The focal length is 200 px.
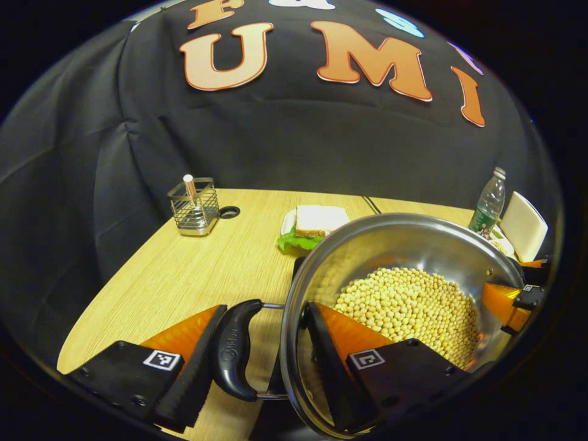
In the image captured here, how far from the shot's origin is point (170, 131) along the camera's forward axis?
496 millimetres

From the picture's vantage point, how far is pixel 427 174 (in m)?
0.540

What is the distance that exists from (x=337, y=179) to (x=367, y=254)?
44.3 centimetres

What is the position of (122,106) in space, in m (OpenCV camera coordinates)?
(-0.548, -0.448, 0.346)

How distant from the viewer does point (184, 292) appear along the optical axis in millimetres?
253

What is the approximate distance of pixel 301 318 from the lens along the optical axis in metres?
0.116

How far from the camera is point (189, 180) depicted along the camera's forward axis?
30.0 centimetres

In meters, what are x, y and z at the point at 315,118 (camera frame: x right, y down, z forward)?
(0.070, -0.323, 0.481)

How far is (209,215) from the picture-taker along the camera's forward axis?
38.2 centimetres

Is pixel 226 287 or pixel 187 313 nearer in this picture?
pixel 187 313

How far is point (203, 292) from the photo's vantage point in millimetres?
258

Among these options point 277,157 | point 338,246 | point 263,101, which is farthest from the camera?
point 277,157

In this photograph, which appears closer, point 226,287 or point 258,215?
point 226,287

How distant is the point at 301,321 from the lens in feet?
0.377

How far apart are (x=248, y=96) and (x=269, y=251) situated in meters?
0.479

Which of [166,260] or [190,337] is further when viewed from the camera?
[166,260]

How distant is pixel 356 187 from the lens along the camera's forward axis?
606 mm

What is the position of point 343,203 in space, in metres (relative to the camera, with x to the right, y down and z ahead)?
(0.138, -0.052, 0.532)

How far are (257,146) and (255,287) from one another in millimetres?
461

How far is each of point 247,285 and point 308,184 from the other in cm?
43.2

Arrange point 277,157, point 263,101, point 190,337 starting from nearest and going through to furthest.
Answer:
point 190,337 < point 263,101 < point 277,157

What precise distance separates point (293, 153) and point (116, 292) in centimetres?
59.6

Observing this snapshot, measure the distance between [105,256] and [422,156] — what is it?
1097 mm
